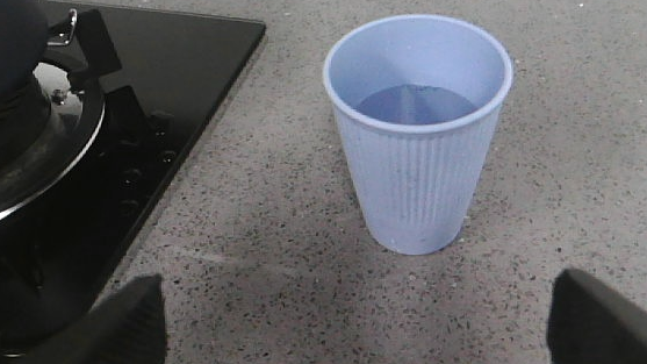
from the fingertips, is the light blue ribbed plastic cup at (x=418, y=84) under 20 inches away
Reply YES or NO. YES
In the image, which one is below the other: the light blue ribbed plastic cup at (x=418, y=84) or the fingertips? the fingertips
